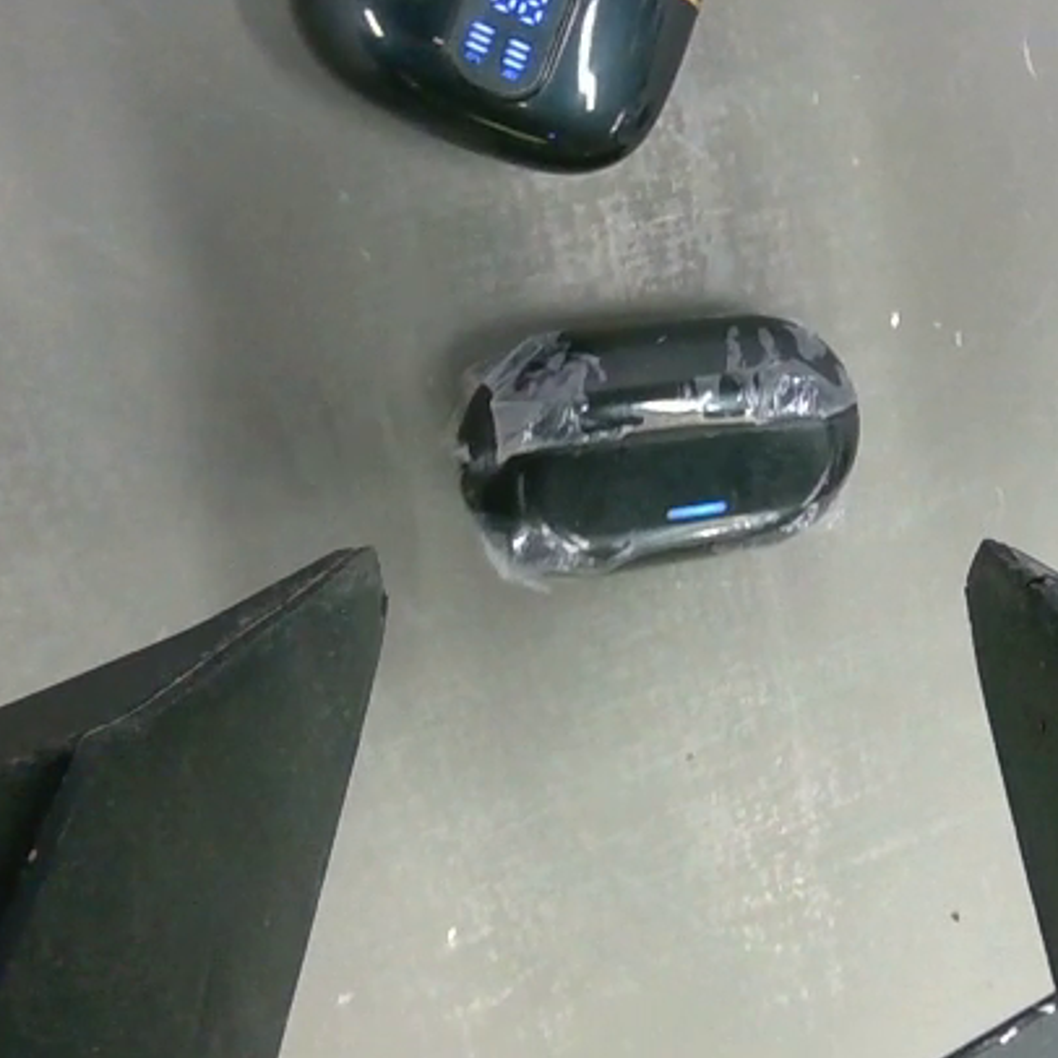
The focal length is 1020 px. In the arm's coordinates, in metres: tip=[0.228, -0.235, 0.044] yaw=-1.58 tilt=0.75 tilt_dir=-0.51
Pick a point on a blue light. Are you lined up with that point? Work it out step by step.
Blue light: pixel (712, 509)
Going straight down, the gripper lands at: (649, 557)
Offset right in the image ≈ 0.010 m
Offset up in the image ≈ 0.007 m
Image right, in the arm's axes = (cos(yaw), sin(yaw)) = (cos(-1.58), sin(-1.58)) = (-0.009, -1.000)
Image up, in the arm's axes = (-sin(yaw), cos(yaw)) = (1.000, -0.009)
Move = offset right * image right + offset up * image up = 0.010 * (-0.009, -1.000) + 0.007 * (1.000, -0.009) = (0.007, -0.010) m
New position = tip + move = (0.228, -0.235) + (0.007, -0.010) = (0.235, -0.245) m
Distance to move = sqrt(0.007^2 + (-0.010)^2) = 0.012 m
Lined up (within 0.02 m)? 0.012 < 0.02, so yes
